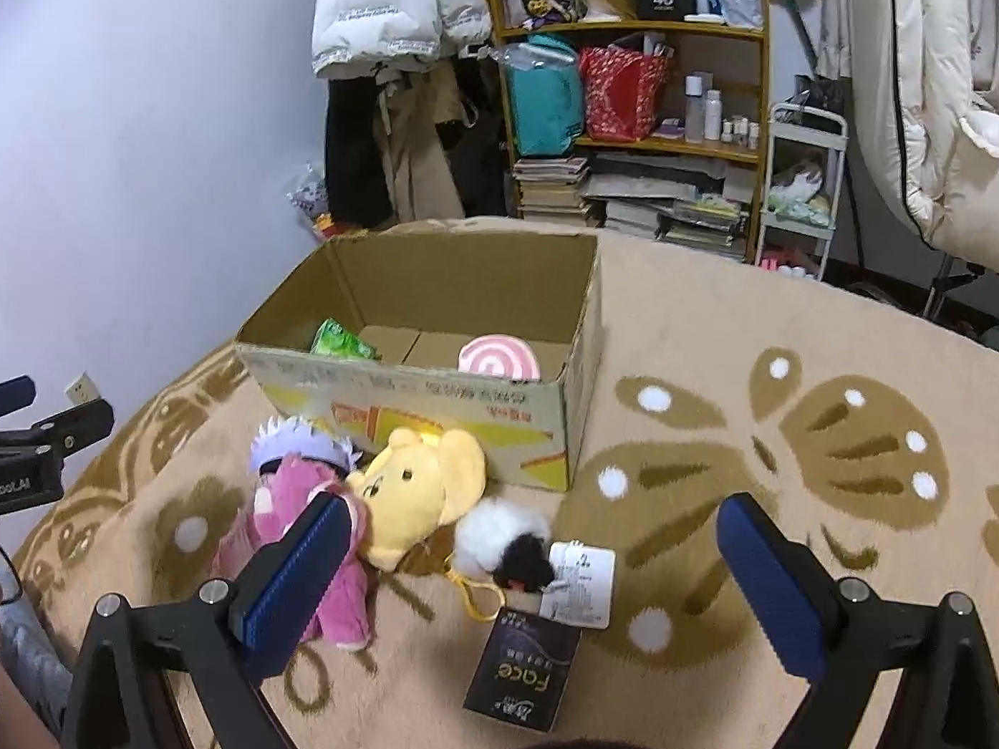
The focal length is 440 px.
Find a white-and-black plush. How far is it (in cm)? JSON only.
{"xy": [501, 539], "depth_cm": 22.5}
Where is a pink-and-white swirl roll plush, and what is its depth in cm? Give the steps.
Location: (493, 355)
Opposite edges: (460, 350), (537, 361)
Size in pixels = sqrt((537 - 460)^2 + (361 - 350)^2) = 78 px
Actual size: about 5.6 cm
Distance = focal length * actual size / size in pixels = 440 * 5.6 / 78 = 31.6 cm
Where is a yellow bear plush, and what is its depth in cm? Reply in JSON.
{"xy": [422, 484], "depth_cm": 23.9}
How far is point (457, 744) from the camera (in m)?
0.171
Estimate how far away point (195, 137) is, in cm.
81.2
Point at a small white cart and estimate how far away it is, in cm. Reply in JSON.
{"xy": [780, 129], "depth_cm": 79.4}
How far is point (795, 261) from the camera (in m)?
1.074
